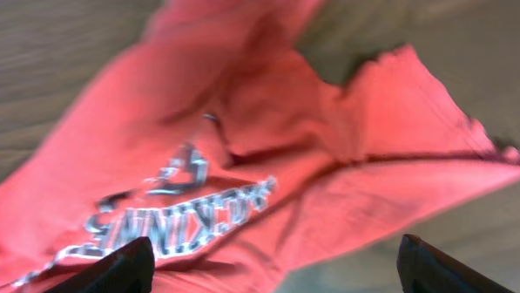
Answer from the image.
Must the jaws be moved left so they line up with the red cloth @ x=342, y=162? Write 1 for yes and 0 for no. 0
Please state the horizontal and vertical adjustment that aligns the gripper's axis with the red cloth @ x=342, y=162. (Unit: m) Right 0.064 m and down 0.046 m.
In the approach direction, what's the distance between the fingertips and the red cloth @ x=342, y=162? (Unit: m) About 0.170 m.
